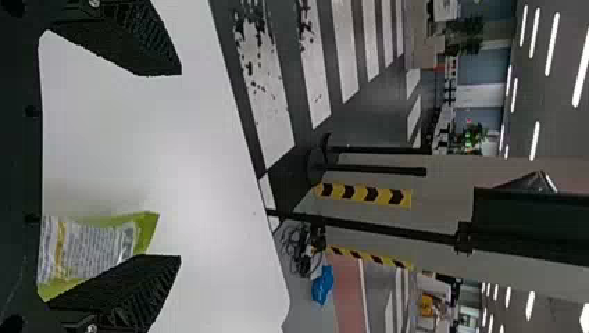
Input: Depth estimate for the green bag seen at (96, 246), please.
[A] 337 mm
[B] 192 mm
Output: [A] 337 mm
Input: Which of pixel (486, 56) and pixel (74, 101) is the camera farther from?
[A] pixel (74, 101)
[B] pixel (486, 56)
Output: [B] pixel (486, 56)
Input: What's the depth of pixel (227, 240) in this frame?
[A] 253 mm
[B] 545 mm
[C] 371 mm
[D] 801 mm
Output: [B] 545 mm
Input: Tell me how much more distant pixel (564, 312) is than pixel (347, 71).
[A] 976 mm
[B] 352 mm
[C] 586 mm
[D] 1627 mm
Output: [D] 1627 mm
Input: Is distance camera to pixel (229, 240) smaller than 1000 mm?
[A] Yes
[B] No
Output: [A] Yes
